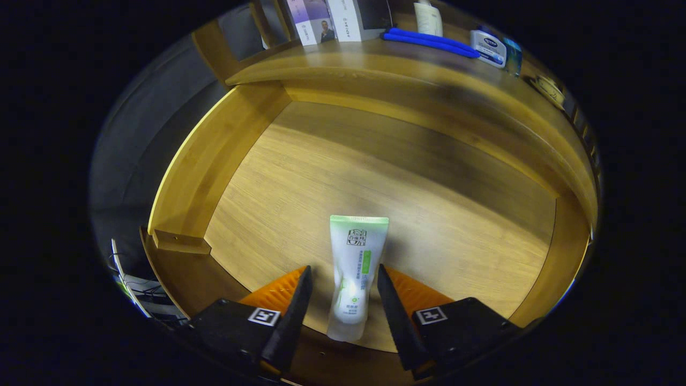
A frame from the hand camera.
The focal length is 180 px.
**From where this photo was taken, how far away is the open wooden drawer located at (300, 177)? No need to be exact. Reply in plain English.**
Somewhere near 199 mm.

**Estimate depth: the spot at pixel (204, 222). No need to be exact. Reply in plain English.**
Estimated at 189 mm.

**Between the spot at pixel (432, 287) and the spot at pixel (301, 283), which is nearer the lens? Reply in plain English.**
That would be the spot at pixel (301, 283).

